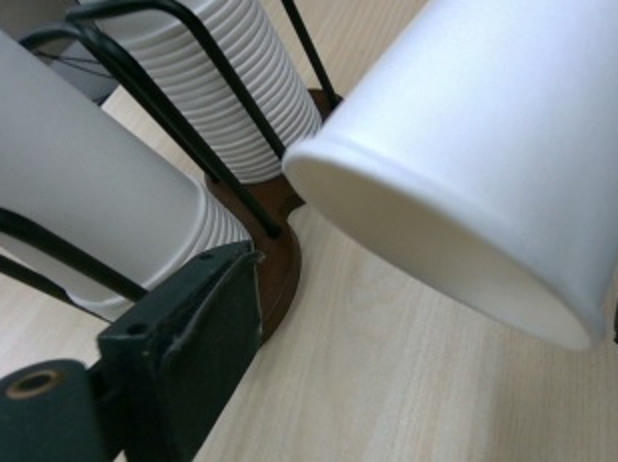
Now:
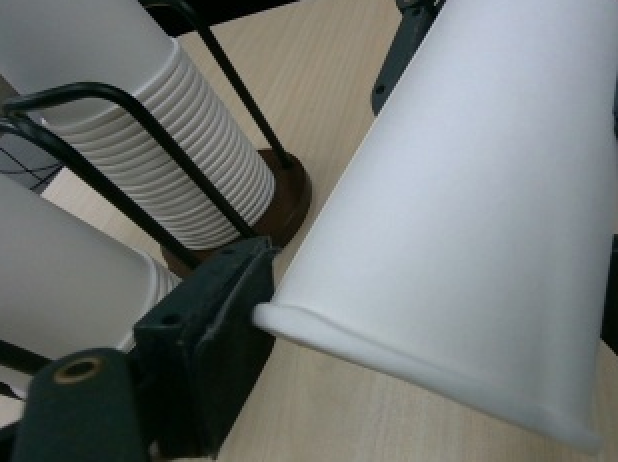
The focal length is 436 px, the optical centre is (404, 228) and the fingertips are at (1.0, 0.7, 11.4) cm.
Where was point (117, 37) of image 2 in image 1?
out of view
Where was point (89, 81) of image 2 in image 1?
out of view
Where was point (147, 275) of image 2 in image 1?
[195, 201]
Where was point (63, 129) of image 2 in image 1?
[124, 43]
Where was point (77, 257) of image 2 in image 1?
[134, 171]
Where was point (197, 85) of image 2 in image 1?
[254, 10]
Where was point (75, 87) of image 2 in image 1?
out of view
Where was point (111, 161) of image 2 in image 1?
[168, 81]
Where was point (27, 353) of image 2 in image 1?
[87, 256]
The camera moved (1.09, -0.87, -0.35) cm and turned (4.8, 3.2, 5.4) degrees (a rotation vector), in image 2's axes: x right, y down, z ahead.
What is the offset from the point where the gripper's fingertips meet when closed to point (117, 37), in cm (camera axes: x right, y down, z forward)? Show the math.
Match in image 1: out of view, so can't triangulate
Depth ≈ 18.2 cm
Right of the camera ≈ -12.1 cm
Down from the camera ≈ -8.1 cm
Offset = (right, down, depth) - fingertips = (-12.1, -8.1, 18.2) - (1.0, 0.7, 11.4) = (-13.1, -8.8, 6.8) cm
Between the fingers? no
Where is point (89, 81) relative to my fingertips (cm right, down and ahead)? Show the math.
Match in image 1: out of view, so can't triangulate
Depth ≈ 18.1 cm
Right of the camera ≈ -13.3 cm
Down from the camera ≈ -6.2 cm
Offset = (right, down, depth) - fingertips = (-13.3, -6.2, 18.1) - (1.0, 0.7, 11.4) = (-14.3, -6.9, 6.7) cm
Between the fingers? no
